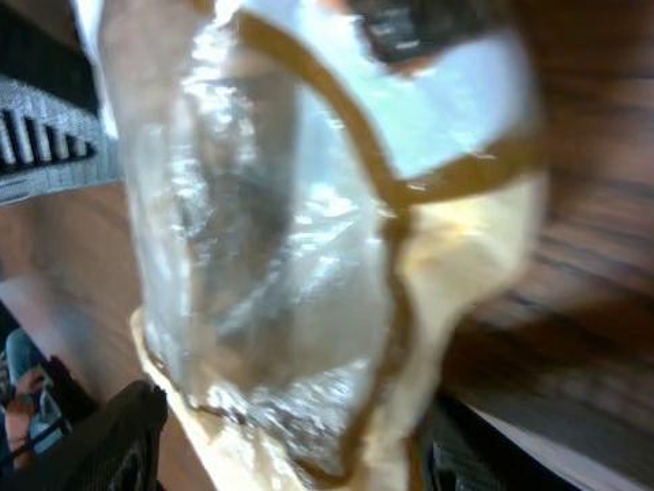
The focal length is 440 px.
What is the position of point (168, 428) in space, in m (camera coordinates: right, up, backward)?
(-0.105, -0.121, -0.286)

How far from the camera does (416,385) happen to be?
0.306ft

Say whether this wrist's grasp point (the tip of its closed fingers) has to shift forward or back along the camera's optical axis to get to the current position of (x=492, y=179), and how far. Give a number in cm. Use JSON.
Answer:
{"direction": "back", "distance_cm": 2.1}

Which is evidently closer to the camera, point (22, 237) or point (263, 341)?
point (263, 341)

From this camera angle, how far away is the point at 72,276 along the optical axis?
0.295m

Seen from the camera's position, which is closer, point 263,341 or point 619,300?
point 619,300

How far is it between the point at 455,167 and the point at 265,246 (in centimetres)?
4.0

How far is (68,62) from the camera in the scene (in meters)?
0.107

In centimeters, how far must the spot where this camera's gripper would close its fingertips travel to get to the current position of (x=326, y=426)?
0.8

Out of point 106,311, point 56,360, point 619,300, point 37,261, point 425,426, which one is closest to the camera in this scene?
point 619,300

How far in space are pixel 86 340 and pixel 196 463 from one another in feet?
0.502

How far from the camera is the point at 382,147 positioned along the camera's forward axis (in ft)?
0.255

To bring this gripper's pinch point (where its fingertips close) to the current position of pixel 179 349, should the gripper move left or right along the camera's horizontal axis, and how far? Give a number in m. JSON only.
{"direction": "left", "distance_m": 0.028}

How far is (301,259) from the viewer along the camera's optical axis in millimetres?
90

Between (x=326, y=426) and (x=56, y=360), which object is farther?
(x=56, y=360)

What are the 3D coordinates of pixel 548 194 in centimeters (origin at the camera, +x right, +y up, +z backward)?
(3.4, 0.8, -7.1)

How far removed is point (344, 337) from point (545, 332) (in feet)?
0.121

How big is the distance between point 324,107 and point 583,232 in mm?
46

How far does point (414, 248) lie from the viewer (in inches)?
3.29

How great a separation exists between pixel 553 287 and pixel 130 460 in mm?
78

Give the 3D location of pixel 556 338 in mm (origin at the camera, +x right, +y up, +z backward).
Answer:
(40, -16, -80)

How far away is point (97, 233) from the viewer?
0.222 meters

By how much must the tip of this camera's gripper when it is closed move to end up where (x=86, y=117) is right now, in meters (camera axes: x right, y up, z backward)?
(-0.056, 0.068, -0.016)

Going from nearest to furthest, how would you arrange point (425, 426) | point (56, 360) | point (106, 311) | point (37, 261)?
point (425, 426)
point (106, 311)
point (37, 261)
point (56, 360)

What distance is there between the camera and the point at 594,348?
0.076m

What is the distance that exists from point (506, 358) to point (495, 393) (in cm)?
1.0

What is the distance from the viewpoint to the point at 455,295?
86mm
